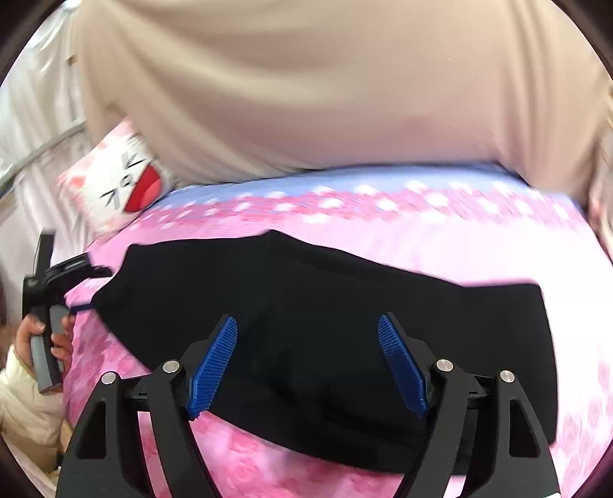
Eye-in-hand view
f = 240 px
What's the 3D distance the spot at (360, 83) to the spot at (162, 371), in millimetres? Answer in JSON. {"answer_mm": 437}
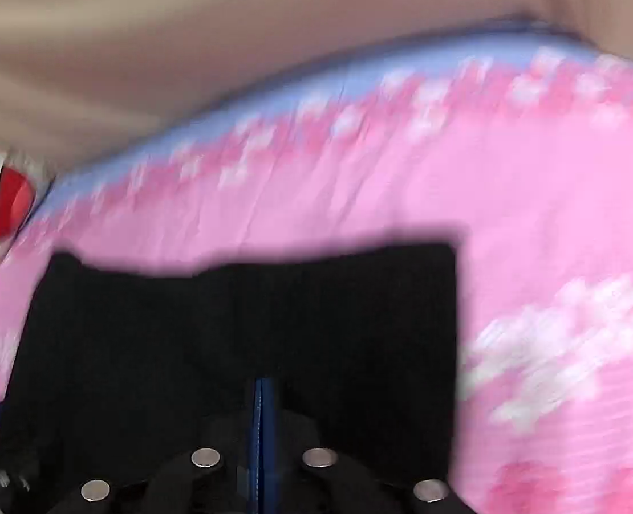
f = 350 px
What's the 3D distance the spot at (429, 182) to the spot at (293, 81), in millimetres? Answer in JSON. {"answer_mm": 298}
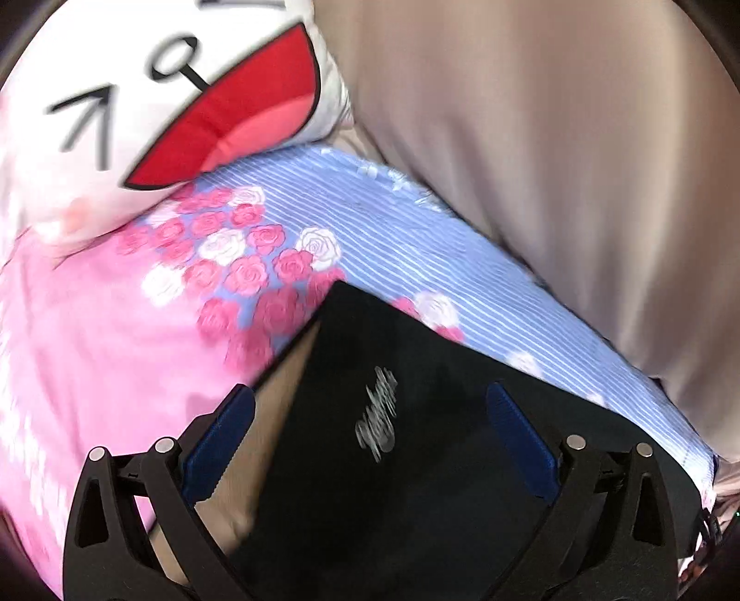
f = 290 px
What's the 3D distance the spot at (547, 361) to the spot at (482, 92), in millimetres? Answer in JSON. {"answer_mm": 210}
